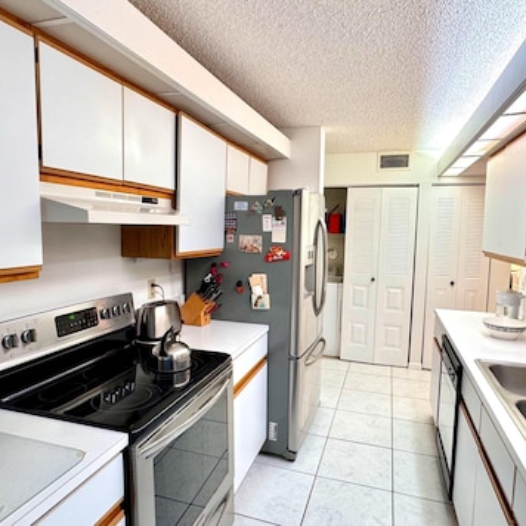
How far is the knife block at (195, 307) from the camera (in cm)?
235.4
